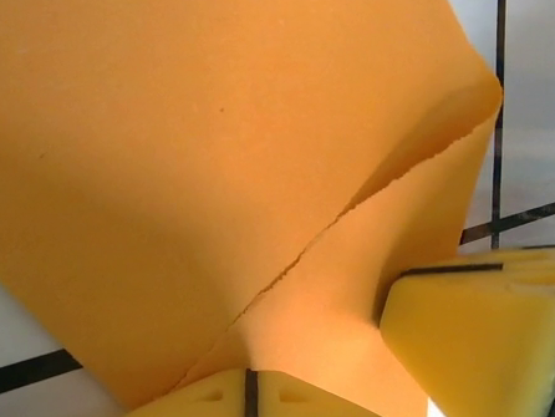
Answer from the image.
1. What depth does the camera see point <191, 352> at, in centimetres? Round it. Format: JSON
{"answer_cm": 9}
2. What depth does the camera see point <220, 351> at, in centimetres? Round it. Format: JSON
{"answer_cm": 9}
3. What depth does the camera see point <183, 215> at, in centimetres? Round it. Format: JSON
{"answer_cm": 8}
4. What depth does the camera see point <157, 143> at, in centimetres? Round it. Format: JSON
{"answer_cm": 8}
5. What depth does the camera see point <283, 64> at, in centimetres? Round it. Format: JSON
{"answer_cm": 9}
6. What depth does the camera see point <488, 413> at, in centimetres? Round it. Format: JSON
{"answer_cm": 9}
